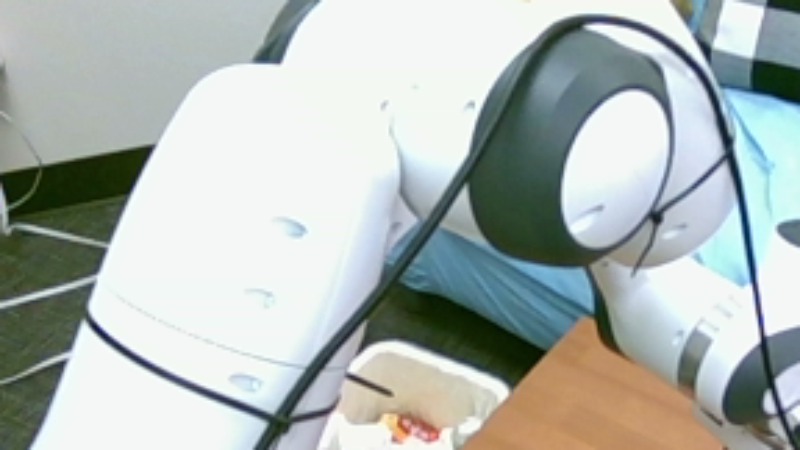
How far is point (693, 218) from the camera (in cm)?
63.2
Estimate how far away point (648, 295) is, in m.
0.862
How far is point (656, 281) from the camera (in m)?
0.864
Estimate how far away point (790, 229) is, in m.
0.860
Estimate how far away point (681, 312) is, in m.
0.846
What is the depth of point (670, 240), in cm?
64.5
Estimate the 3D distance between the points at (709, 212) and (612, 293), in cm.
22.1
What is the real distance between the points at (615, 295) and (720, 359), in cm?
9.7
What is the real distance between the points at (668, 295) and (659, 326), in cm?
2.5
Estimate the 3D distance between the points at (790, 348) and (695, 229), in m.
0.208
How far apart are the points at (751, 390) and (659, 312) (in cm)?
9.5
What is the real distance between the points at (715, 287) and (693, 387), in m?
0.079
